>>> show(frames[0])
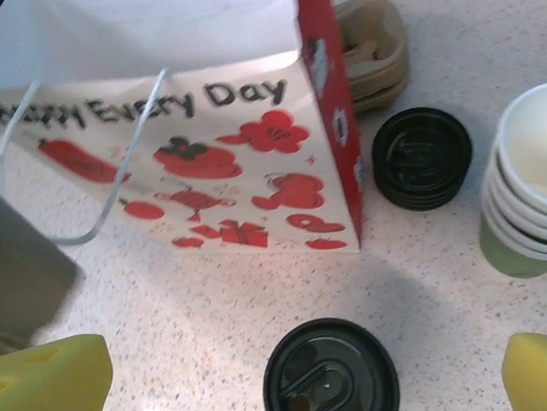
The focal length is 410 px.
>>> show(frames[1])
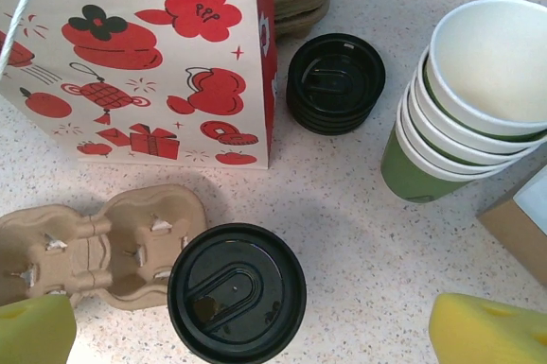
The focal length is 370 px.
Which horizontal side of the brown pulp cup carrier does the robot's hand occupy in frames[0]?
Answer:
left
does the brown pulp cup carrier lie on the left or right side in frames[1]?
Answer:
left
